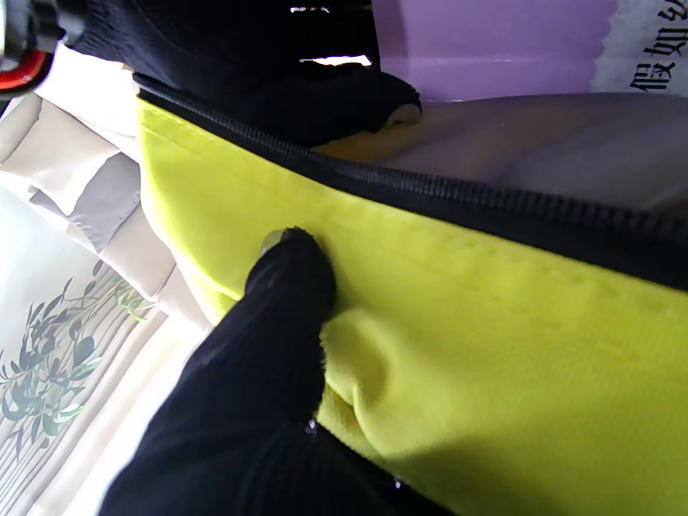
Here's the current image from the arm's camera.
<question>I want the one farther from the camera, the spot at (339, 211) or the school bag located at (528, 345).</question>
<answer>The spot at (339, 211)</answer>
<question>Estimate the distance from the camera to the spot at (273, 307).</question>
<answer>8.2 cm</answer>
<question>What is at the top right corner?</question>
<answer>It is a flat purple item with a pale section carrying black Chinese characters.</answer>
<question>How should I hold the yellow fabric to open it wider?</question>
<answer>Grip near the zipper edge and pull gently.</answer>
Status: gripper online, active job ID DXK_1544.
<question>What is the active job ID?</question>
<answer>DXK_1544</answer>
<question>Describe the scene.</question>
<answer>Black-covered fingers with exposed tips hold open a bright yellow fabric item edged with a black zipper. A purple item with Chinese characters is at the upper right. On the left, the tilted background shows pale cushions and fabric with a leafy print.</answer>
